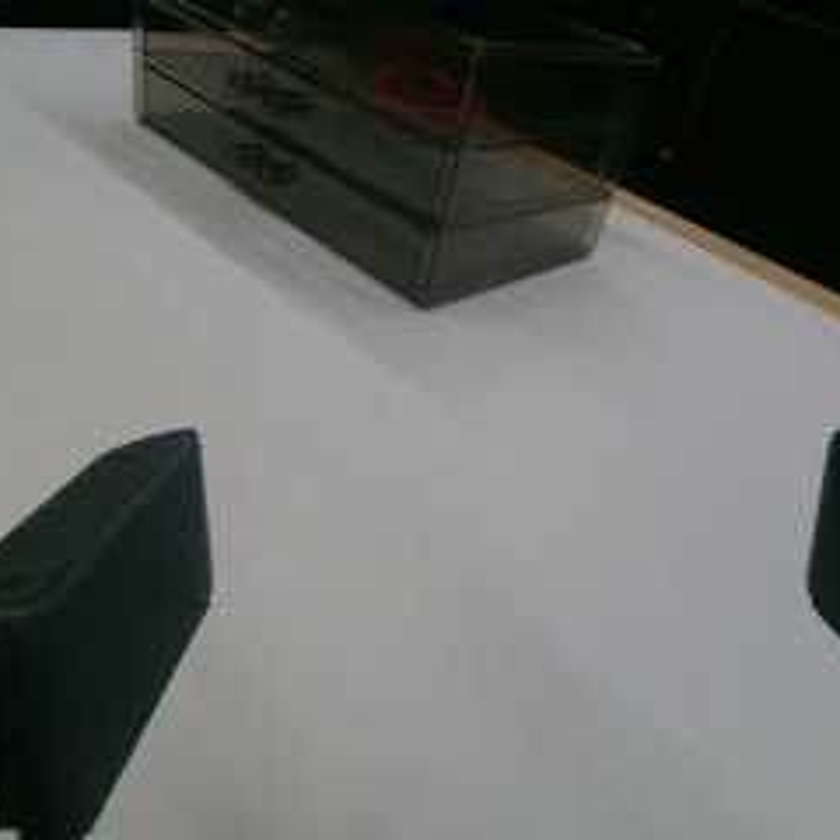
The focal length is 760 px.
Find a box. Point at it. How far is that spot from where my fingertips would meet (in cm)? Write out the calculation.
Where the fingertips would meet: at (502, 478), depth ≈ 11.2 cm
Box: at (425, 134), depth ≈ 28.9 cm
Ahead = object depth - fingertip depth = 28.9 - 11.2 = 17.7 cm
Right of the fingertips ≈ -1.5 cm
Down from the fingertips ≈ -11.8 cm
Straight-line distance = sqrt(ahead^2 + right^2 + down^2) = sqrt(17.7^2 + (-1.5)^2 + (-11.8)^2) = 21.3 cm
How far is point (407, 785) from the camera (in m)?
0.16
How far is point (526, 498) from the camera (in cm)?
23.8
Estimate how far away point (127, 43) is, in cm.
54.1
